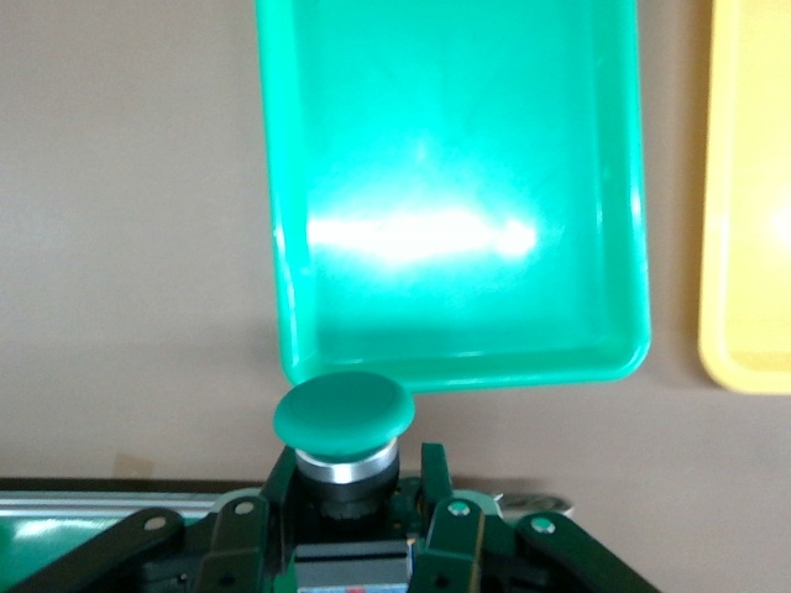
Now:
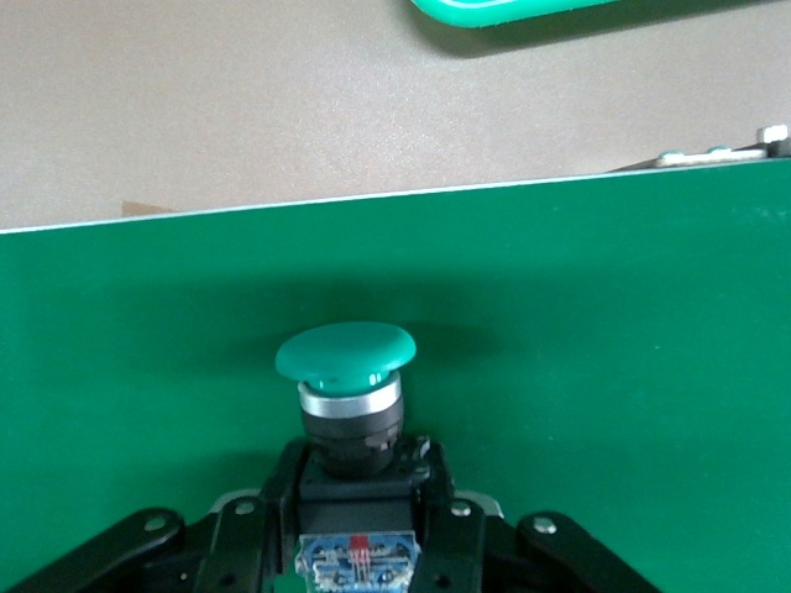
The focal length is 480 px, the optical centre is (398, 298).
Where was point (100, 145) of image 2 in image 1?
[108, 419]
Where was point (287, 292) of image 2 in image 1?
hidden
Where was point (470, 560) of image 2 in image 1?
on the gripper
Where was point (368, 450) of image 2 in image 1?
moved
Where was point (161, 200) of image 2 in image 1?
[140, 454]
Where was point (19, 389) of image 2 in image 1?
out of view
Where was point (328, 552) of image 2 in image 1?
out of view
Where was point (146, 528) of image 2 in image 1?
on the gripper
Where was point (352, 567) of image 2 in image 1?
out of view
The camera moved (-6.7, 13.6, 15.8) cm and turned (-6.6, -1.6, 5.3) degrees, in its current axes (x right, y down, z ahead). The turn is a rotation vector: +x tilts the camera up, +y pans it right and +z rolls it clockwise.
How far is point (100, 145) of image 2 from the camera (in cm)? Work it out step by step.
Match in image 1: (108, 419)
Lens distortion: small
With the camera's turn undone = (108, 419) rotated by (6.6, 1.6, -5.3) degrees = (142, 385)
Shift in y = 385 − 145 = 240 px
Pixels from centre = 385 − 298 = 87 px
Depth = (focal length × move down − pixels from centre × move ahead) / shift = (480 × 13.6 − 87 × 15.8) / 240 = (6528 − 1374.6) / 240 = 5153.4 / 240 = 21.5 cm
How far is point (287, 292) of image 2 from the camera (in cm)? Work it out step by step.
Match in image 1: hidden, so can't triangulate
Depth ≈ 14.5 cm
